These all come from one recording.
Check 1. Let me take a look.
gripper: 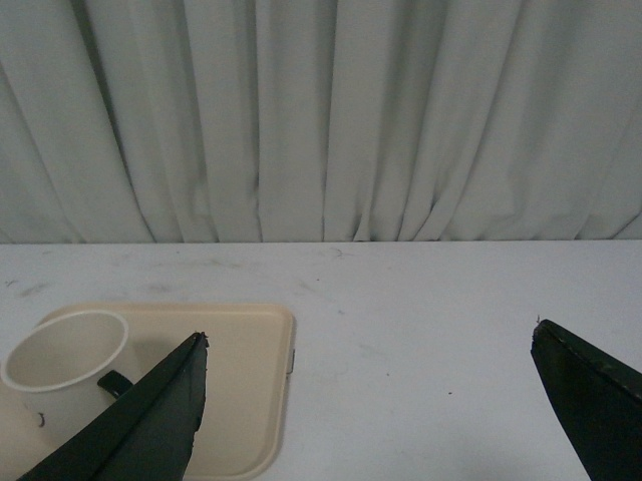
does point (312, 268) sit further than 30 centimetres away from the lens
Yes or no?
Yes

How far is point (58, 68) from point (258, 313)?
37.1 centimetres

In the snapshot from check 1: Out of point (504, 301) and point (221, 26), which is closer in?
Point (221, 26)

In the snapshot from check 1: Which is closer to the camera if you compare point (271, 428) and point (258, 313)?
Point (271, 428)

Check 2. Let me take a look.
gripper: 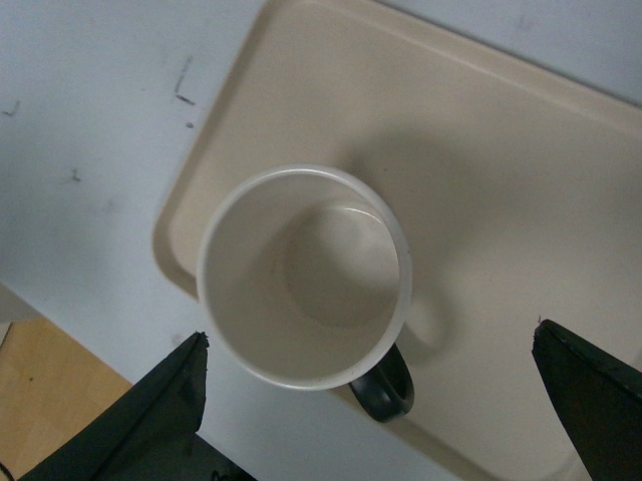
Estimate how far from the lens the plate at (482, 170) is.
23.0 centimetres

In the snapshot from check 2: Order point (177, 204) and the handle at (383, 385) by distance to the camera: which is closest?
The handle at (383, 385)

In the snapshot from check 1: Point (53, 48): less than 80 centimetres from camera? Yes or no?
Yes

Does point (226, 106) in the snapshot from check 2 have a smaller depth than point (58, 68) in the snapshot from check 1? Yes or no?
Yes

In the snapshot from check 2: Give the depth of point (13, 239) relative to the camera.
33.5 centimetres

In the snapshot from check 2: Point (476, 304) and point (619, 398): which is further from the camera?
Point (476, 304)

